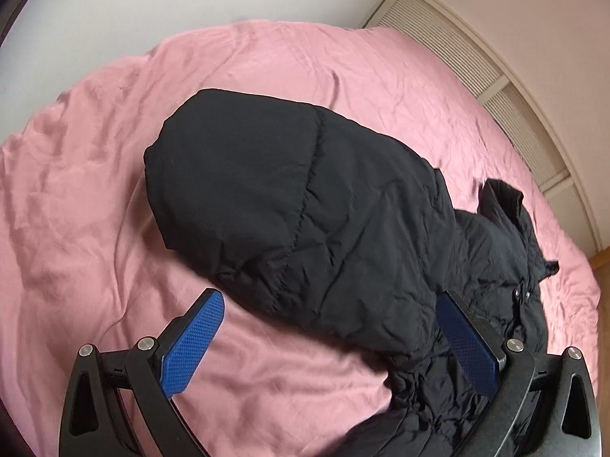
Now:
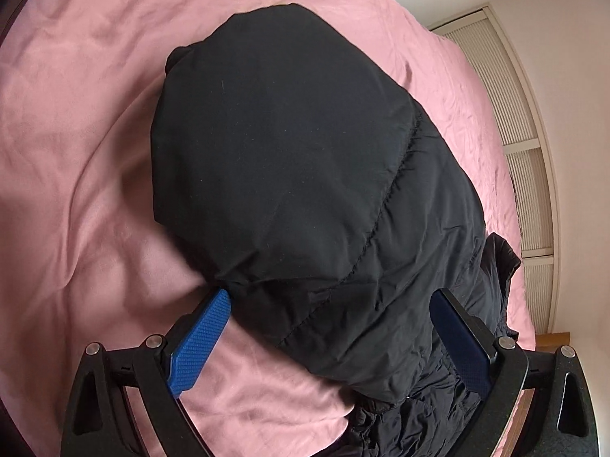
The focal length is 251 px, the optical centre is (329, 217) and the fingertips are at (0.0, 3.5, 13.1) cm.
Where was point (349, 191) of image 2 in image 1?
[272, 189]
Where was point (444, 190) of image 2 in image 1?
[362, 158]
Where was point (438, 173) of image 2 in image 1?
[351, 148]
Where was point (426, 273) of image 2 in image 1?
[372, 226]
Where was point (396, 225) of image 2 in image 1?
[322, 198]
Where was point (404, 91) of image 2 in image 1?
[304, 105]
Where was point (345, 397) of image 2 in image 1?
[372, 364]
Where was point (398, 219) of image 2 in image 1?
[322, 194]
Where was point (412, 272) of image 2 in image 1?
[352, 227]
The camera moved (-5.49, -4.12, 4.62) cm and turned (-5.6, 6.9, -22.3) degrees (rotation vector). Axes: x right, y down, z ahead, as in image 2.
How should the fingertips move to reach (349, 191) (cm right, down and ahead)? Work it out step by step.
Same point in image 1: (272, 189)
Lens distortion: small
Without the rotation = (272, 189) rotated by (5.6, -6.9, 22.3) degrees = (259, 136)
Shift in x = 259 - 349 = -90 px
Pixels from centre = 259 - 329 = -70 px
Depth = (focal length * move right - pixels from centre * move ahead) / shift = (251 * (-5.49) - (-70) * 4.62) / (-90) = (-1377.99 - (-323.4)) / (-90) = -1054.59 / (-90) = 11.7 cm
Right of the camera = (x - centre x) * depth / focal length = (349 - 329) * 11.7 / 251 = 0.9 cm
Down from the camera = (y - centre y) * depth / focal length = (191 - 217) * 11.7 / 251 = -1.2 cm
From the fingertips = (right, down, depth) - fingertips = (0.9, -1.2, 11.7) - (0.0, 3.5, 13.1) = (0.9, -4.7, -1.4) cm
Between the fingers? no
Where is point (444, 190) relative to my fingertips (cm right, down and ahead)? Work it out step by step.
Same point in image 1: (362, 158)
Lens distortion: too large to triangulate
Depth by eye ≈ 16.3 cm
Right of the camera ≈ 8.1 cm
Down from the camera ≈ -1.9 cm
From the fingertips = (right, down, depth) - fingertips = (8.1, -1.9, 16.3) - (0.0, 3.5, 13.1) = (8.1, -5.4, 3.2) cm
Between the fingers? no
